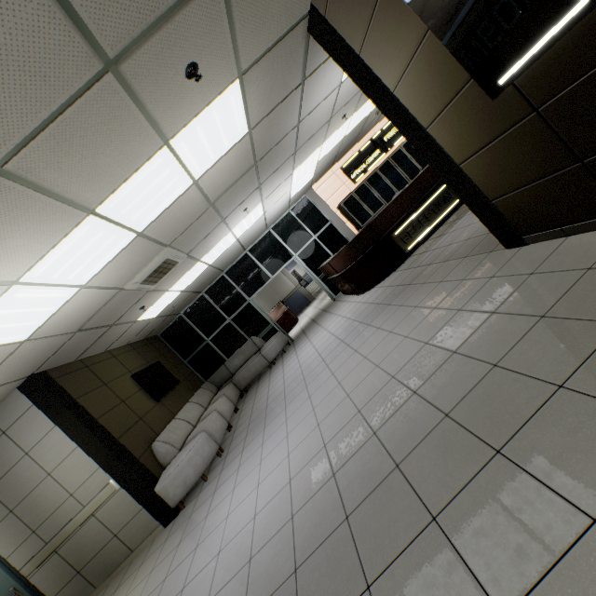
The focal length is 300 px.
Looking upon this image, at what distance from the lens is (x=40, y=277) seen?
3088 mm

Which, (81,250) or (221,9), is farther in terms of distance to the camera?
(81,250)

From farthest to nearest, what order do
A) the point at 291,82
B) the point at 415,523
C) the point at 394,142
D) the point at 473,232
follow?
1. the point at 394,142
2. the point at 473,232
3. the point at 291,82
4. the point at 415,523

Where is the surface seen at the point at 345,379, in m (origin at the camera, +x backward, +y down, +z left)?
(-4.02, 1.10, -0.65)

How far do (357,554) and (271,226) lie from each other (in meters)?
9.18

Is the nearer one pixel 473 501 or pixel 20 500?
pixel 473 501

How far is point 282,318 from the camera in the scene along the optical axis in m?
12.9

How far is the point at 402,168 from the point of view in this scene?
9.70m

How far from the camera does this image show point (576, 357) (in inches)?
67.2

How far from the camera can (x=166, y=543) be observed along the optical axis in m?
4.34

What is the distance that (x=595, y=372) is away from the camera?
1561 mm

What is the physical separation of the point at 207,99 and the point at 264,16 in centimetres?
84

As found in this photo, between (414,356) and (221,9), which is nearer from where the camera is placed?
(221,9)

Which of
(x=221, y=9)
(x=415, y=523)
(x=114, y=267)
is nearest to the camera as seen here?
(x=415, y=523)

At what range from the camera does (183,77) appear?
2.48 meters

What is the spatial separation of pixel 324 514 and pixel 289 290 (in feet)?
45.7

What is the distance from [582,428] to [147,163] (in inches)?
149

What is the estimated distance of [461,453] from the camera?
179cm

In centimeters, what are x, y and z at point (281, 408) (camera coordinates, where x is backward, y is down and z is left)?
(-520, 192, 28)

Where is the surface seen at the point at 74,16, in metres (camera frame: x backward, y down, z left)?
(-1.62, -1.54, 1.22)

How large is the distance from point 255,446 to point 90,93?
15.2 feet

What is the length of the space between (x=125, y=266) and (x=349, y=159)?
27.3 feet

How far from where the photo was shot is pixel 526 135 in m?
2.34
